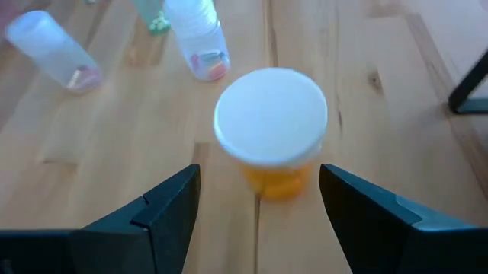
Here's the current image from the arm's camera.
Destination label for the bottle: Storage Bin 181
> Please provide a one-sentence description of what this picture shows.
The picture shows a white-capped orange bottle standing on a wooden surface in front of two dark gripper fingers, with some translucent objects in the background.
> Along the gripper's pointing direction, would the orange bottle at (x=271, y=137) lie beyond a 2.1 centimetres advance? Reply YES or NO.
NO
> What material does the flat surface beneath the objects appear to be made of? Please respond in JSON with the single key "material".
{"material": "wood"}
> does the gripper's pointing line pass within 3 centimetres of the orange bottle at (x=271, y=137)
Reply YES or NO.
YES
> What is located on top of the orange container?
A white cap
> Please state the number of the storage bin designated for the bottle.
The designated storage bin is number 181.
